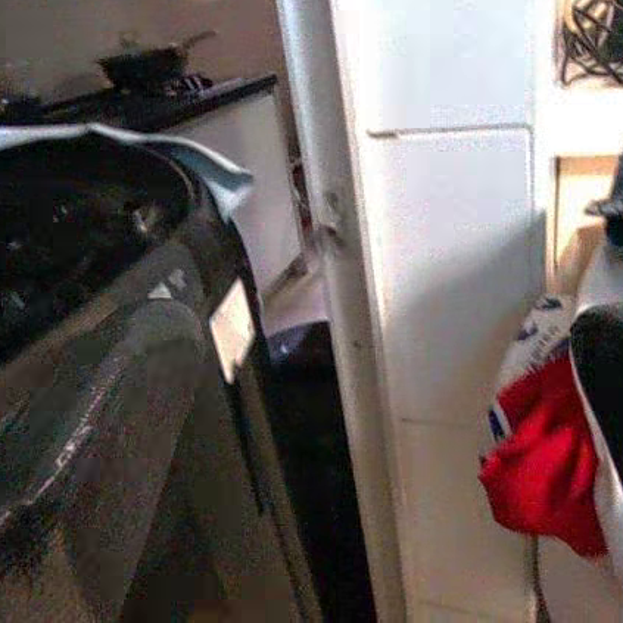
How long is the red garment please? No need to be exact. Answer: 9 cm.
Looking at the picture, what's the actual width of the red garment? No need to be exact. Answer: 6 cm.
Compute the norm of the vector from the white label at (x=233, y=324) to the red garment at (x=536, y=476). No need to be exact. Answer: 21 cm.
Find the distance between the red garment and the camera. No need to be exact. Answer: 31 cm.
